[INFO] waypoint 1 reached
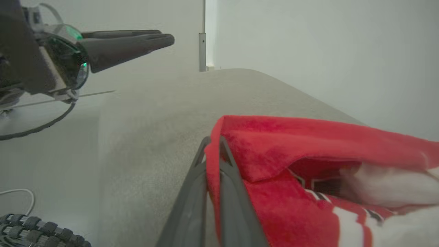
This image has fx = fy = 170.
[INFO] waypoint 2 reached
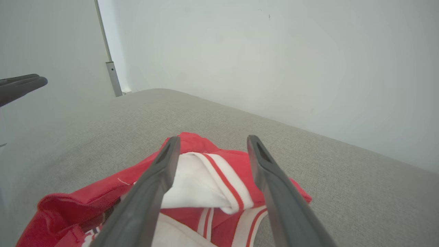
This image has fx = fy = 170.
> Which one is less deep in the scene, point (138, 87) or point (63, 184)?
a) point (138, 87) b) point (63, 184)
b
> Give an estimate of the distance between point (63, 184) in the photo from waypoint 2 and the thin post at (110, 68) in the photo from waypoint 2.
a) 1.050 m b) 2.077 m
a
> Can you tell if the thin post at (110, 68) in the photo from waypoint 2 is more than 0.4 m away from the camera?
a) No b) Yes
b
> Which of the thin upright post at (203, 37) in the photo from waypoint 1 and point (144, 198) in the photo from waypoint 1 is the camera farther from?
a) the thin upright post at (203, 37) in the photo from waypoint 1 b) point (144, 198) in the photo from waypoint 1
a
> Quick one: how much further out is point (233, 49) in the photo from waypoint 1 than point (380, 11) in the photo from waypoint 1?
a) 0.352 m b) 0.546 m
b
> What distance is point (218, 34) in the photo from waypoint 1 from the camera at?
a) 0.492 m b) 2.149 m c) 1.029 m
c
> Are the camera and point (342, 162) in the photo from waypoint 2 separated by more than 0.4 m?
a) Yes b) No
b
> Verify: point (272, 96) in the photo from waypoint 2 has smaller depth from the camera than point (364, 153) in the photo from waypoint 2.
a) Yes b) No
b
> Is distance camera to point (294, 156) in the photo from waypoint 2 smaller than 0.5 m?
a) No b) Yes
b
